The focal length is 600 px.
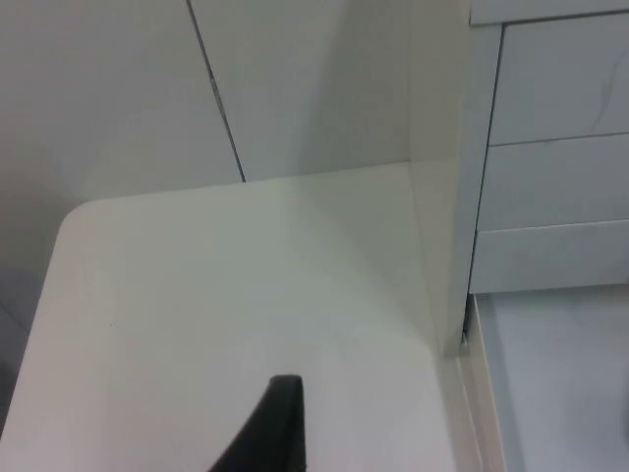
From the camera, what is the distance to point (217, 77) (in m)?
0.593

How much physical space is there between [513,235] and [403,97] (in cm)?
26.8

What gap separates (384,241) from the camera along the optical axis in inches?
24.82

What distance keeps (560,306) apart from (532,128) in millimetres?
244

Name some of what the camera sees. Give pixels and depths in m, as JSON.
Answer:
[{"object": "cabinet", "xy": [447, 176], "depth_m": 0.395}, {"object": "table", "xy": [198, 316], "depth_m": 0.595}]

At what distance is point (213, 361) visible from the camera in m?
0.560

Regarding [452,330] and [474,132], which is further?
[452,330]

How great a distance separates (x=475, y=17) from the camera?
276 mm

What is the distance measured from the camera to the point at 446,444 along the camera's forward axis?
48.7 centimetres

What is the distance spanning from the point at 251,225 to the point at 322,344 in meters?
0.176

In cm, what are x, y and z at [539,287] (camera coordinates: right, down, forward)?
(16.5, 3.0, 45.4)

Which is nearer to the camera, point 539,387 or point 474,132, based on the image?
point 474,132

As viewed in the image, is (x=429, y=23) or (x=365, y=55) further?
(x=365, y=55)

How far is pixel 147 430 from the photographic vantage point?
1.718 feet

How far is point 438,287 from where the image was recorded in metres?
0.502

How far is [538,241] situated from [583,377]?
14.8cm

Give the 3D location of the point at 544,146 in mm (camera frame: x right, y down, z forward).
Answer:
(127, -57, 341)

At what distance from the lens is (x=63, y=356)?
22.92 inches
